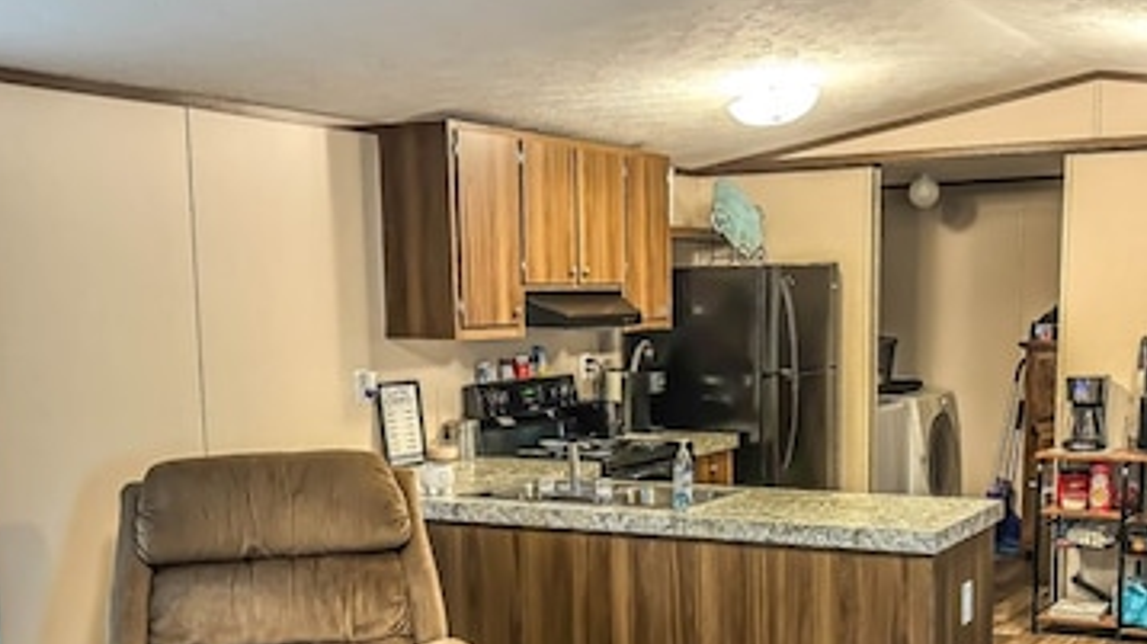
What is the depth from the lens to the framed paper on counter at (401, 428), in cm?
522.3
